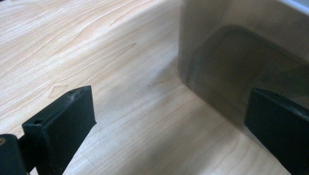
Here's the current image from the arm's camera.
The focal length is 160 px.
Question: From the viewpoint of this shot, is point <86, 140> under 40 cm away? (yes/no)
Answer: yes

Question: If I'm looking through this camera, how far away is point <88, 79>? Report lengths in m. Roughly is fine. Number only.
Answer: 0.17

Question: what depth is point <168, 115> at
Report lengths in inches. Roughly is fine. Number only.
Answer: 6

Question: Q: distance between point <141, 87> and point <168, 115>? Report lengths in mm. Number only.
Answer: 41

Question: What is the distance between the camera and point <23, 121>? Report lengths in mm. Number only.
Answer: 152

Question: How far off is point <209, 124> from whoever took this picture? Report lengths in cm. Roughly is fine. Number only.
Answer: 15

